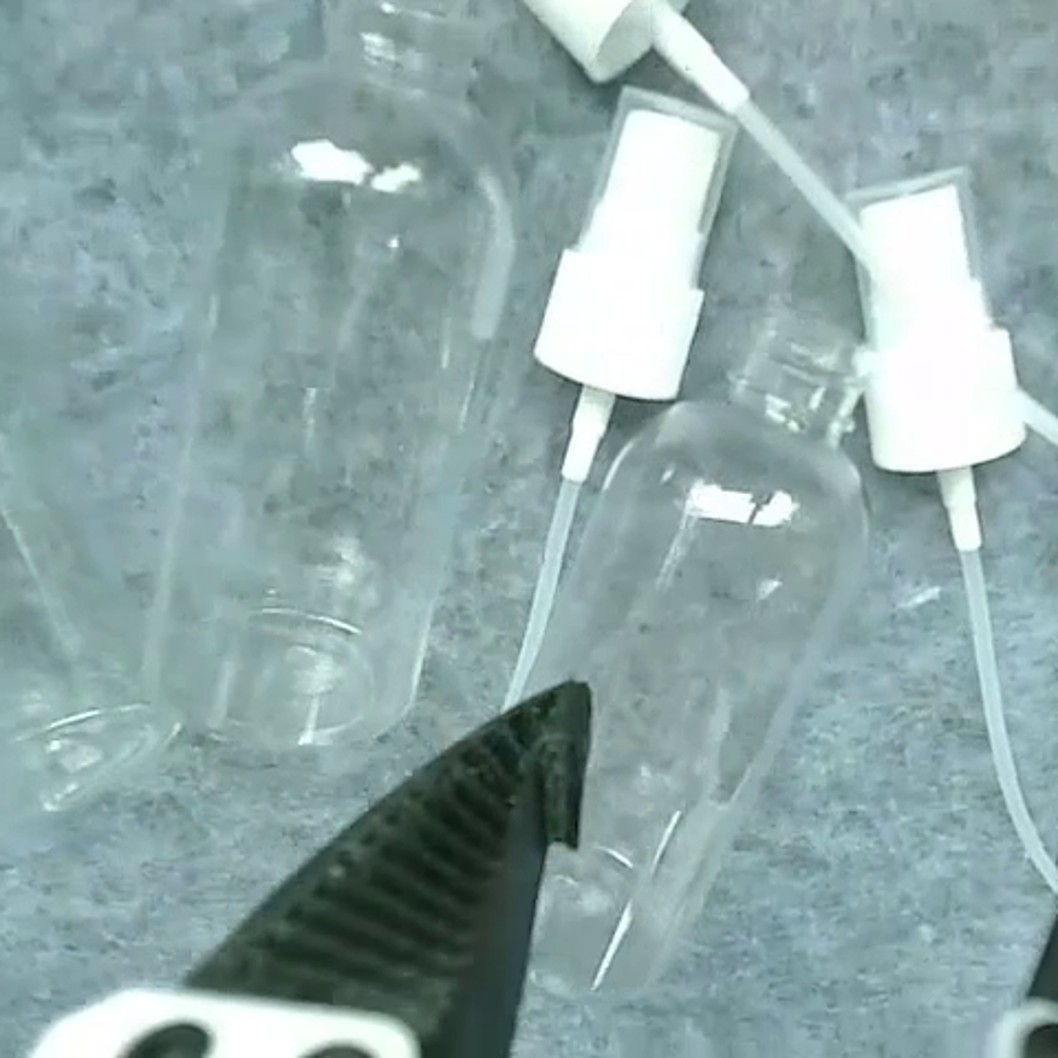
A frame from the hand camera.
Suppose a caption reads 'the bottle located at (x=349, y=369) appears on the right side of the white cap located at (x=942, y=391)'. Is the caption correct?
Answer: no
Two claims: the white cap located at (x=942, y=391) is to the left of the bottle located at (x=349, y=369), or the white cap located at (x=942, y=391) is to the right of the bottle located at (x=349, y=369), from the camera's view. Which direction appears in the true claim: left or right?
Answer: right
